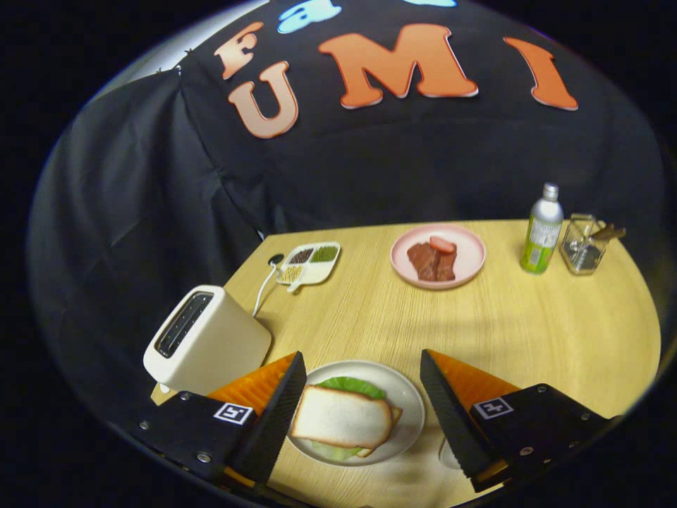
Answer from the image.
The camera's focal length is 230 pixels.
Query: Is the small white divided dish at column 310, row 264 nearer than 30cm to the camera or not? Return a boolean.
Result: False
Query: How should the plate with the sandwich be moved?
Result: Keep it level and move it slowly so the sandwich doesn't slide off.
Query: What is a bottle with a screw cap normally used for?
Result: It is normally used for holding and pouring a drink or other liquid.
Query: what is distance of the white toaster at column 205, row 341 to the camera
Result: Around 27.6cm
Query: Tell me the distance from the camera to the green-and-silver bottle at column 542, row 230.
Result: Around 27.6cm
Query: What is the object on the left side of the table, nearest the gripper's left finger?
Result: It is a white toaster.
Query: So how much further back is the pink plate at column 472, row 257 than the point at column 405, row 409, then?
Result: Around 21.3cm
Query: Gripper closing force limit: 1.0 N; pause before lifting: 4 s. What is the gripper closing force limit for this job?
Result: The gripper closing force limit is 1.0 N.
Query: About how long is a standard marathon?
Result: About 42 kilometres.
